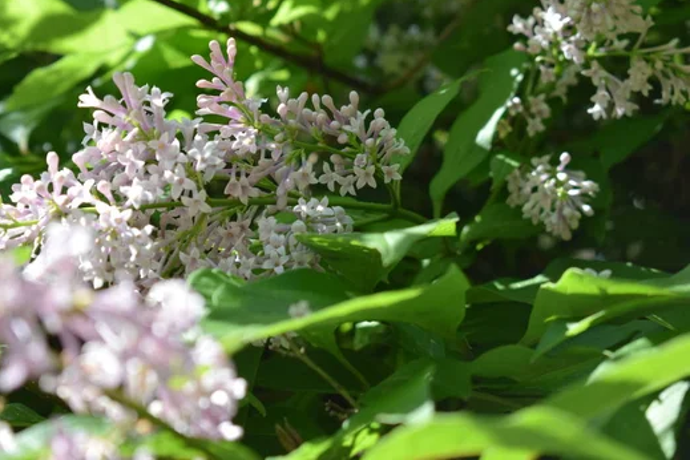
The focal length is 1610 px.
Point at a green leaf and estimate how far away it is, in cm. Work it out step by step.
Pixel: (326, 306)
Edge pixels: (212, 309), (464, 301)
Apparent size = √((464 − 212)² + (309 − 301)²) = 252 px
Physical size ≈ 7.6 cm
Depth = focal length × physical size / apparent size = 1610 × 7.6 / 252 = 48.6 cm
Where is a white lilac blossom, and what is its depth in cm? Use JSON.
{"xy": [188, 180], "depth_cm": 53.3}
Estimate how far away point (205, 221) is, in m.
0.555
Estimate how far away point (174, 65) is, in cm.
77.8
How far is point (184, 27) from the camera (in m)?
0.780
